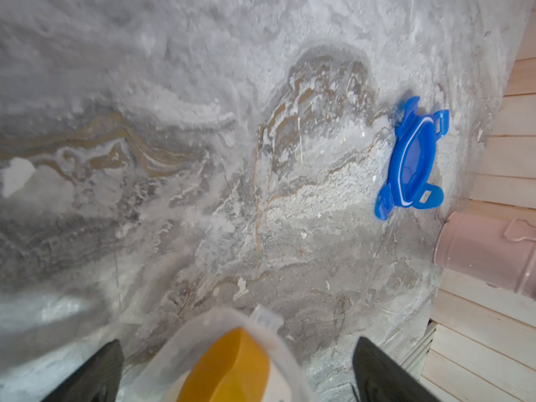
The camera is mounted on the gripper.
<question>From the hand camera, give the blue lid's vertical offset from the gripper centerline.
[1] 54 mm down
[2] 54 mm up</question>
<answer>[2] 54 mm up</answer>
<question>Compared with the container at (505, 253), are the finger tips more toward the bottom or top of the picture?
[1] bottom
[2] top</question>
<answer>[1] bottom</answer>
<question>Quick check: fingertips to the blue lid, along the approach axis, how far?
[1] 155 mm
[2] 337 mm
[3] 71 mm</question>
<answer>[1] 155 mm</answer>
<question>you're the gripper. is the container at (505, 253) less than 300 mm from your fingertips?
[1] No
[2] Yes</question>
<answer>[1] No</answer>
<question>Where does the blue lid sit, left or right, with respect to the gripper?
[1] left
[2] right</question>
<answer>[2] right</answer>
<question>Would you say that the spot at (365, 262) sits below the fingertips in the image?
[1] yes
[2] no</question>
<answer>[2] no</answer>
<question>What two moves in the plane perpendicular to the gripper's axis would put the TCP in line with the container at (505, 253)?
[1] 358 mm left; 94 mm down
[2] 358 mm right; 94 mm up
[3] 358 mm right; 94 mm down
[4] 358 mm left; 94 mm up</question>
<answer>[3] 358 mm right; 94 mm down</answer>
